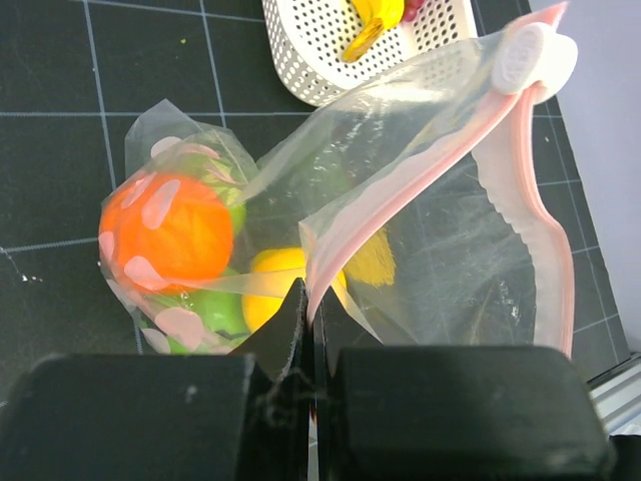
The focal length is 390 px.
which is nearer, the point at 622,124 or the point at 121,157
Answer: The point at 121,157
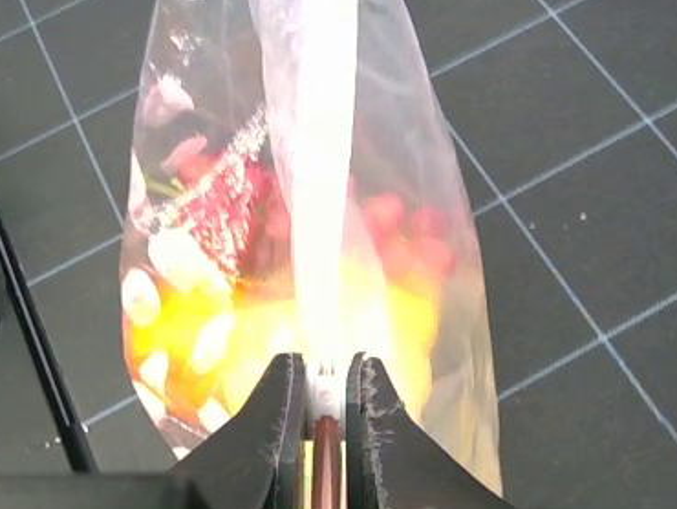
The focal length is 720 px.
which is nearer, the point at 72,226 or the point at 145,456
Answer: The point at 145,456
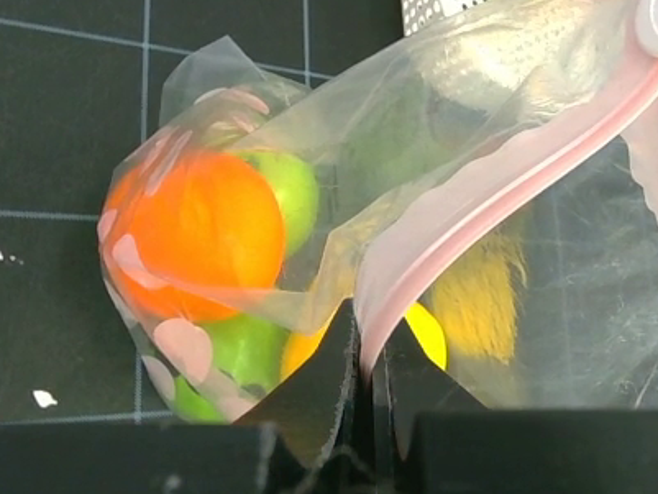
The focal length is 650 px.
which is nearer, the point at 2,378 or the point at 271,64
Answer: The point at 2,378
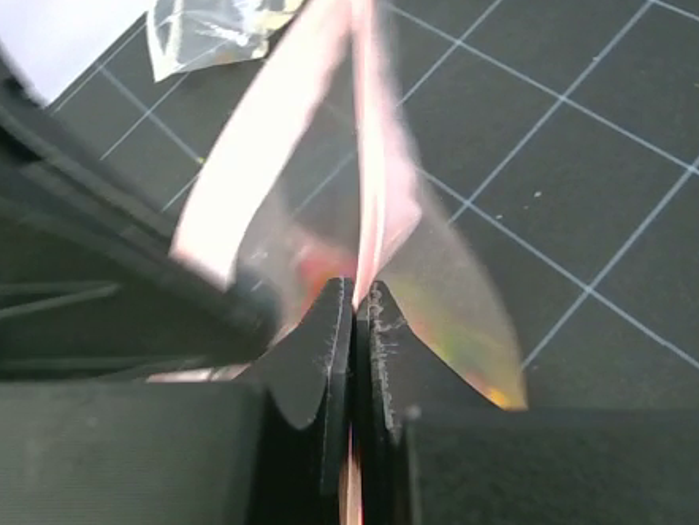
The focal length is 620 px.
which is nearer, the point at 547,272 or the point at 84,248
Answer: The point at 84,248
